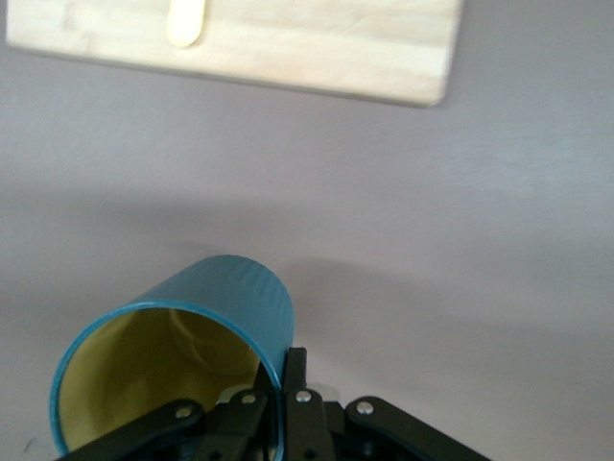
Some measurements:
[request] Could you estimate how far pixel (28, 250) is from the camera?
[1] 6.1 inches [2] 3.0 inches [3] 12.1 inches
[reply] 3
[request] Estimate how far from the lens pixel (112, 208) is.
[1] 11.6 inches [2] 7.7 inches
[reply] 1
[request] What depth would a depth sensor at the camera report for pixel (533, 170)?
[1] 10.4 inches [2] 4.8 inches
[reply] 1
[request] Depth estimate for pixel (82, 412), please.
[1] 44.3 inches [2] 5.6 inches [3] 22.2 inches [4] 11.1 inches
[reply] 2
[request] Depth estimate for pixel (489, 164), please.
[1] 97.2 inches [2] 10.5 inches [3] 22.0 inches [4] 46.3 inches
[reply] 2
